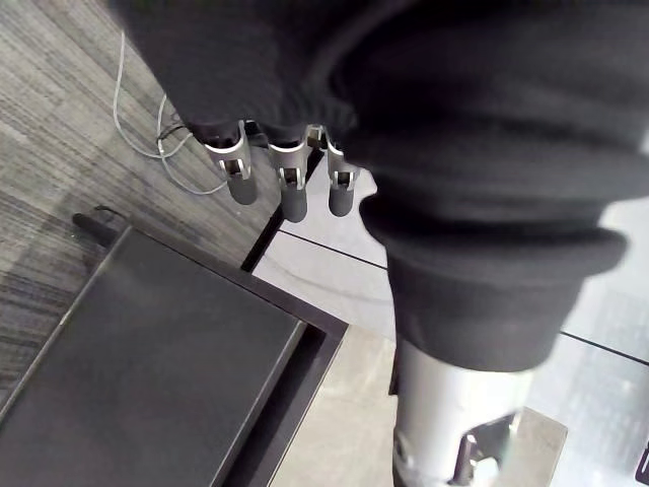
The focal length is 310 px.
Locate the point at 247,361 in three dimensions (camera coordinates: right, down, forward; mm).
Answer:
(-71, 88, 255)

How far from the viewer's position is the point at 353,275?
772 mm

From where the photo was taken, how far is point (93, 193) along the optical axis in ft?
1.867

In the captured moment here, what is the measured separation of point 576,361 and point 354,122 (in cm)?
66.4

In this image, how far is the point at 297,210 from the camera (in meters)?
0.185

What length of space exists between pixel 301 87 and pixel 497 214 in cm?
4.9

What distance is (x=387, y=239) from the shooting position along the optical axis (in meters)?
0.067

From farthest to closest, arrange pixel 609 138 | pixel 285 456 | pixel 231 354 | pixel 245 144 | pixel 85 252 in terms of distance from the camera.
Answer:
pixel 85 252 > pixel 231 354 > pixel 285 456 > pixel 245 144 > pixel 609 138

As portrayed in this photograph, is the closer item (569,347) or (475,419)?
(475,419)

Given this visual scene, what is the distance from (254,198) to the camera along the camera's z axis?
0.527 ft

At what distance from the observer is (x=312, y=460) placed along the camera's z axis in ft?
0.667

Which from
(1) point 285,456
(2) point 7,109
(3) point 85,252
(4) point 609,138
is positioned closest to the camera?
(4) point 609,138

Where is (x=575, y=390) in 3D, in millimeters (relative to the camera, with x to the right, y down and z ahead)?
(412, 228, 519)

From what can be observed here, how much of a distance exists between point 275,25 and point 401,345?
0.074 meters

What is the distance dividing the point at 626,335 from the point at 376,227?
0.686 m

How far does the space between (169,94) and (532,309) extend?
104mm

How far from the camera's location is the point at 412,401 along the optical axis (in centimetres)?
8.0

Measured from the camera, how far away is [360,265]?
77.5cm

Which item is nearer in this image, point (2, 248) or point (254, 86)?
point (254, 86)

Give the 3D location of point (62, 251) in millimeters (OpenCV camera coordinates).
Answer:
(-492, -9, 556)

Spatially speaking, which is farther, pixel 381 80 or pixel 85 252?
pixel 85 252

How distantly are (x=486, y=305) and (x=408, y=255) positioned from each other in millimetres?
18

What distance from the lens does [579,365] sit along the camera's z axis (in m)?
0.530
